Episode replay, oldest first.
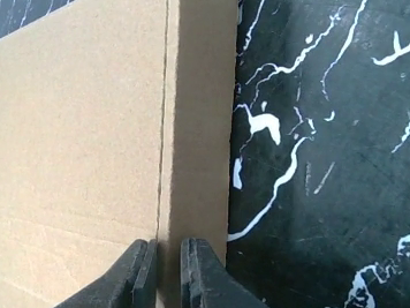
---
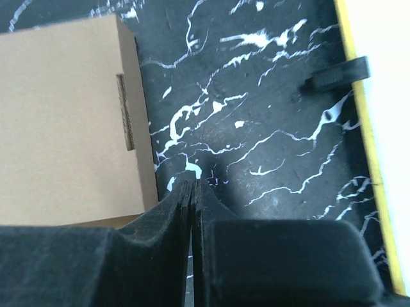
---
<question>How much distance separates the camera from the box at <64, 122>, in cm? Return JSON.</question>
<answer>{"value_cm": 16.1}</answer>
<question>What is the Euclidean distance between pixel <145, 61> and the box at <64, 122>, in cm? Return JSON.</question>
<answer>{"value_cm": 7.4}</answer>
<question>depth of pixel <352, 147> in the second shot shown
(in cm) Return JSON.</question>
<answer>{"value_cm": 18.5}</answer>
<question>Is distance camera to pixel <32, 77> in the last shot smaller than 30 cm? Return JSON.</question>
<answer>{"value": true}</answer>
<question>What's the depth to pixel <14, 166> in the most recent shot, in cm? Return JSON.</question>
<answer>{"value_cm": 16.2}</answer>
